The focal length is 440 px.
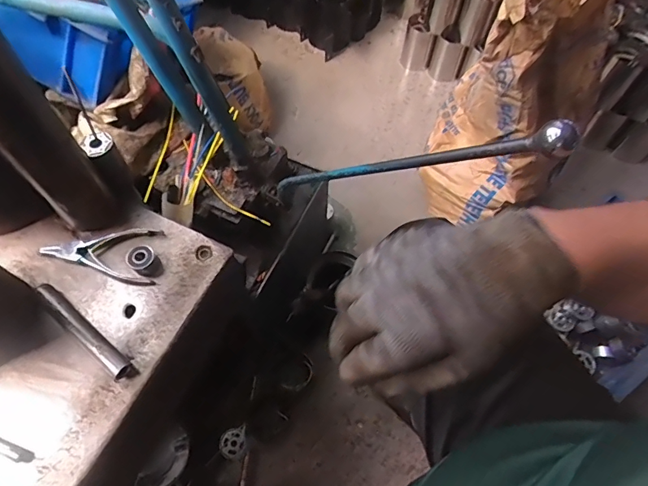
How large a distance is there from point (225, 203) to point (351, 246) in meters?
0.435

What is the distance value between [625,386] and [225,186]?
0.776 meters

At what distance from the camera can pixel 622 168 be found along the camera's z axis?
1149 mm

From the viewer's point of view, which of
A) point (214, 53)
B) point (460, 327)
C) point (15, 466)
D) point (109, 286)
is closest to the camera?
point (460, 327)

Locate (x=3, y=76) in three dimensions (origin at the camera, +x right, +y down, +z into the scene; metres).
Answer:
(-0.267, -0.139, 0.367)

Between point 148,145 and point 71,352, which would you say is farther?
point 148,145

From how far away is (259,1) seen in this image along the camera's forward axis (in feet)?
4.463

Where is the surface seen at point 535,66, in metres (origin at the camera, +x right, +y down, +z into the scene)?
(0.355, -0.297, 0.741)

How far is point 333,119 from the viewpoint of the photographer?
1229mm

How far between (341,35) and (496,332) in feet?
4.096

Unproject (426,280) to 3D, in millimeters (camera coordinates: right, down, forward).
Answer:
(62, 22, 265)

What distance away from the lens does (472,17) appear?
116.0 centimetres

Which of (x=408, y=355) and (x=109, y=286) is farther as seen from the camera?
(x=109, y=286)

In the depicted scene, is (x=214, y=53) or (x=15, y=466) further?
(x=214, y=53)

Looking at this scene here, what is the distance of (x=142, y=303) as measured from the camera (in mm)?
498

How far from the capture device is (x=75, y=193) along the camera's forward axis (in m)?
0.498

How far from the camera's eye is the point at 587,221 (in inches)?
12.94

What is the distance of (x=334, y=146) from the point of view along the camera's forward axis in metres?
1.212

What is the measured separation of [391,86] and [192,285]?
981 millimetres

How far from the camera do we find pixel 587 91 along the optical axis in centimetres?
88.0

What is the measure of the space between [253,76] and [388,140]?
39.5cm

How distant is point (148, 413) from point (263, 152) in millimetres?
502

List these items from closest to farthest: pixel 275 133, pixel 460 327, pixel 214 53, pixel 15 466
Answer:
pixel 460 327
pixel 15 466
pixel 214 53
pixel 275 133
